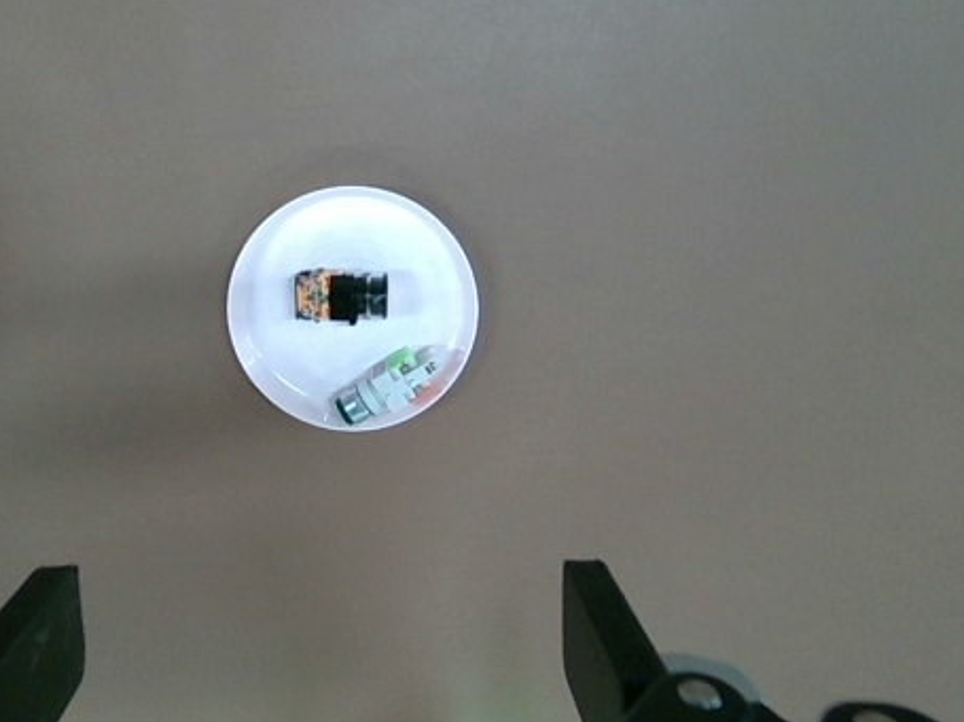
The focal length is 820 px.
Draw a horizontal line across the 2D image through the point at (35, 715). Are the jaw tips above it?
Yes.
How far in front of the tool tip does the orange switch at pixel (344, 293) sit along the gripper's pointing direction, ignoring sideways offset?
16.9 in.
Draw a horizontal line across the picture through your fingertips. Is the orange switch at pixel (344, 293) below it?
No.
